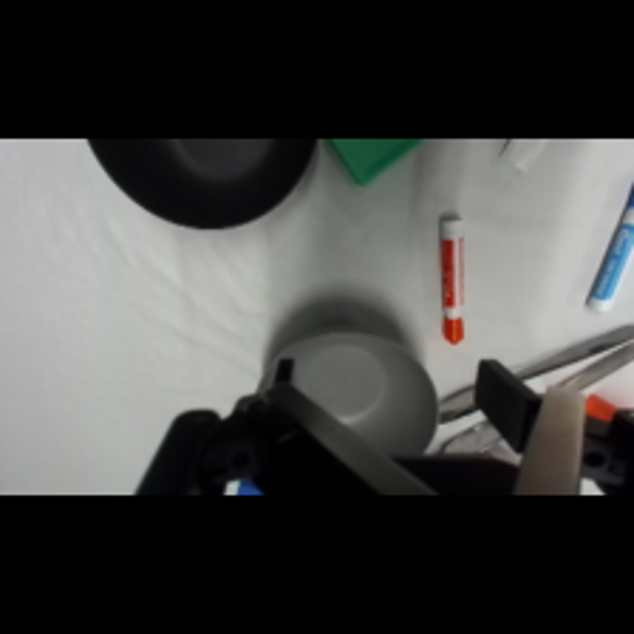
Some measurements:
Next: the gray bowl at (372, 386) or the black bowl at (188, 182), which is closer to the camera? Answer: black bowl
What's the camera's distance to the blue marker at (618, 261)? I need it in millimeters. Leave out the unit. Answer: 320
